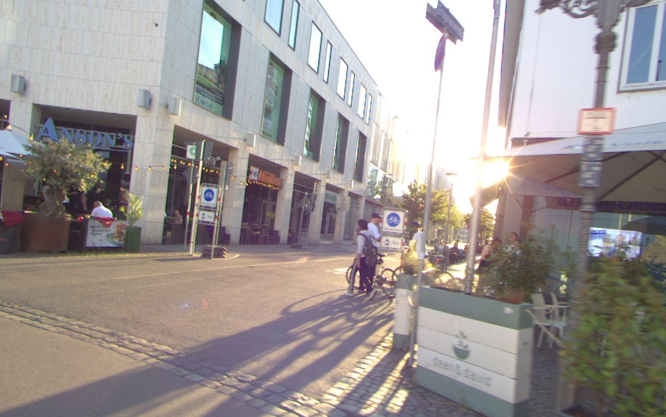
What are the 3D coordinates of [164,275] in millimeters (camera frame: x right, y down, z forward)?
(-3643, 1408, 10077)

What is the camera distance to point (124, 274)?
9.50 m

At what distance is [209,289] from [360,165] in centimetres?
3251

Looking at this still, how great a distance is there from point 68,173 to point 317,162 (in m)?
19.9

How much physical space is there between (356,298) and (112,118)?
12391 millimetres

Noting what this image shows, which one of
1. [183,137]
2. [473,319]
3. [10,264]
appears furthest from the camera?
[183,137]

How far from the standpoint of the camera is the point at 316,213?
31.1 meters

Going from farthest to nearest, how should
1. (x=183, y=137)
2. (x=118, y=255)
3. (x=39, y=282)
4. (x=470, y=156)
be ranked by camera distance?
1. (x=183, y=137)
2. (x=118, y=255)
3. (x=39, y=282)
4. (x=470, y=156)

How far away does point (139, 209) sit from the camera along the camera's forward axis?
45.1 feet

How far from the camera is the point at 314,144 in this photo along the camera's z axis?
3052 cm

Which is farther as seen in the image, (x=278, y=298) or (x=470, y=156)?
(x=278, y=298)

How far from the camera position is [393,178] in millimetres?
68341

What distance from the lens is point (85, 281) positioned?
8.27m

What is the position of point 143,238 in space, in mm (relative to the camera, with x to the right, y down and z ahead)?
(-6428, 992, 15863)

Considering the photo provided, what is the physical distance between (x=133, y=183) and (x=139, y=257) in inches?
173

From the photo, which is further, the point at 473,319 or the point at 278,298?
the point at 278,298

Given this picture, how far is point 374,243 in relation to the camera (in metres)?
10.5

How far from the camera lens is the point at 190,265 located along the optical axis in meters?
12.1

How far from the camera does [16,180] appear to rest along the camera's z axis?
16433 mm

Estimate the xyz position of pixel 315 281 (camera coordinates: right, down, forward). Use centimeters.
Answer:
(-46, 186, 1208)

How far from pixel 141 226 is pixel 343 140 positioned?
2173 centimetres

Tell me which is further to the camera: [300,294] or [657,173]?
[300,294]

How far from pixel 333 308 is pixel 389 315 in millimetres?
1055
